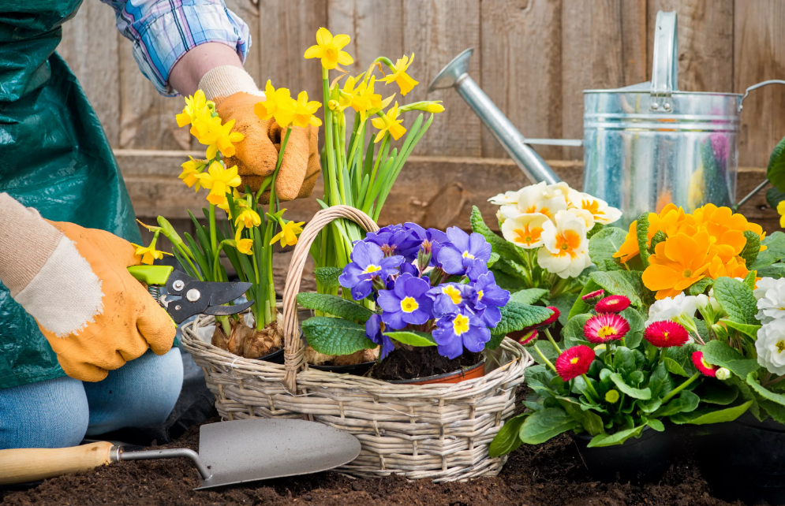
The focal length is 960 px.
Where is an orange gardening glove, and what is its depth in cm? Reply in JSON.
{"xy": [262, 136], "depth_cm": 105.0}
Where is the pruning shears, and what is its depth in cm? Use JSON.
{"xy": [189, 292], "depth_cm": 102.3}
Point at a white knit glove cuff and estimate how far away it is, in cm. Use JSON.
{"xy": [227, 82], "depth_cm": 117.4}
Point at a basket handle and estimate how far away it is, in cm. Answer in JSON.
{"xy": [294, 283], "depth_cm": 96.7}
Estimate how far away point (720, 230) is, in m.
1.066
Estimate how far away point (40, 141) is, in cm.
121.0
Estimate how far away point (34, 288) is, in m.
0.989
